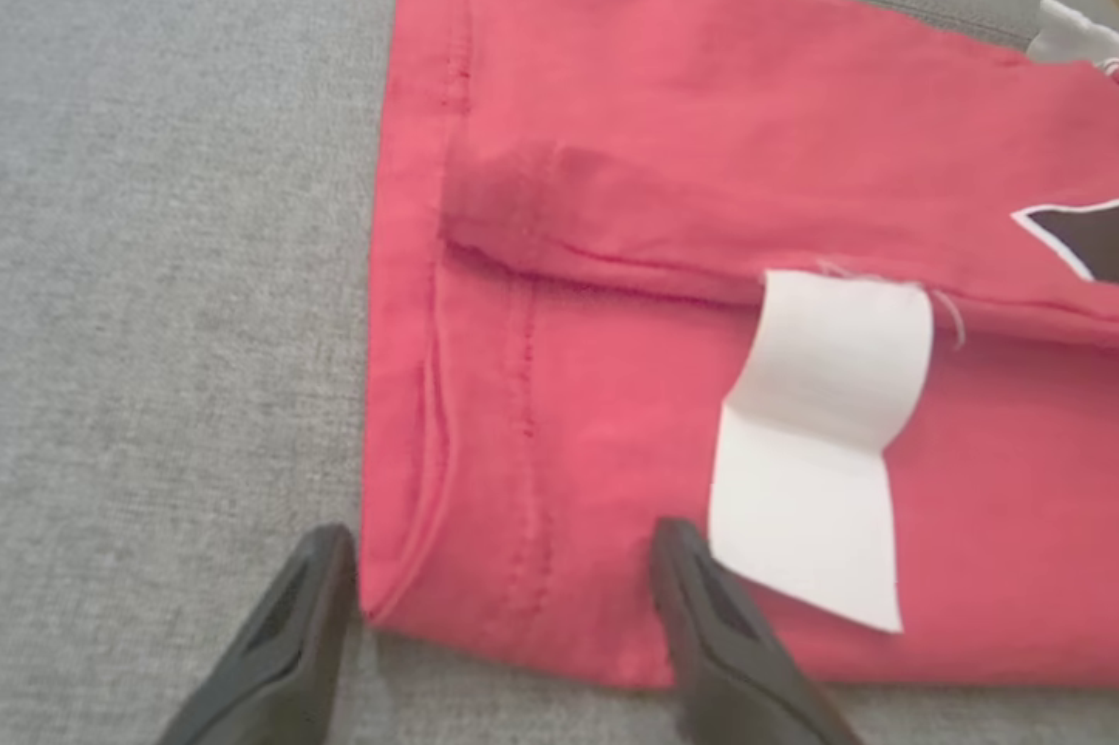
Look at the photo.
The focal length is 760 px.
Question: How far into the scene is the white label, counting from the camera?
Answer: In this image, the depth of the white label is roughly 0.114 metres.

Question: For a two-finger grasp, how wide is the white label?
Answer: The real-world width of the white label is close to 0.026 metres.

